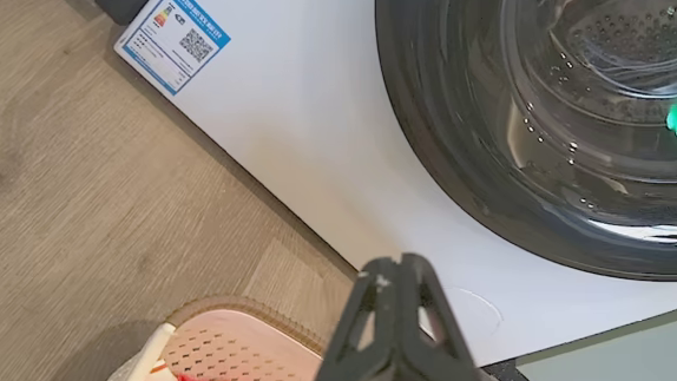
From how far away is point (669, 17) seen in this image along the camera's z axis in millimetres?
433

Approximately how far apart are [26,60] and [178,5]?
16.0 cm

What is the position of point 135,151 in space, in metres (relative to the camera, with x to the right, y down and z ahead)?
(-0.207, -0.040, 0.624)

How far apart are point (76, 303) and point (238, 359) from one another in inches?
5.82

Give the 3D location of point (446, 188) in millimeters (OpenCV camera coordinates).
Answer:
(102, -2, 542)

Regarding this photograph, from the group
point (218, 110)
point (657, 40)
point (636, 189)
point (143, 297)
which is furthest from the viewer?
point (218, 110)

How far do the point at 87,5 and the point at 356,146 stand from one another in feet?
1.10

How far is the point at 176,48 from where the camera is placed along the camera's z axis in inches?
23.42

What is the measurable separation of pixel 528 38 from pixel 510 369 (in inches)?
20.02

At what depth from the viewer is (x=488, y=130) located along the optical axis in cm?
50.7

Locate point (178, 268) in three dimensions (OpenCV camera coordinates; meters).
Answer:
(-0.157, 0.078, 0.597)

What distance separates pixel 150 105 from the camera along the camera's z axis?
0.66 m

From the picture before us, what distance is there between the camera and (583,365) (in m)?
0.73

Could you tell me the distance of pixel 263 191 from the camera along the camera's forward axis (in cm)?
71.1

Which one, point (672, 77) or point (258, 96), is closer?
point (672, 77)

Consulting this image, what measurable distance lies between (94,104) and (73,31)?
3.45 inches

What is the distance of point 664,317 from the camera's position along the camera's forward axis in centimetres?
63.3

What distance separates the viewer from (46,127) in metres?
0.57

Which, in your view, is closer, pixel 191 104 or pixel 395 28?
pixel 395 28

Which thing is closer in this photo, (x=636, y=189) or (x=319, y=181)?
(x=636, y=189)

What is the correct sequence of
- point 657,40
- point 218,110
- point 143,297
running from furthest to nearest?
point 218,110, point 143,297, point 657,40

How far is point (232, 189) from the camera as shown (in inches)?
26.97

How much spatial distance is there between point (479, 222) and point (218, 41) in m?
0.30
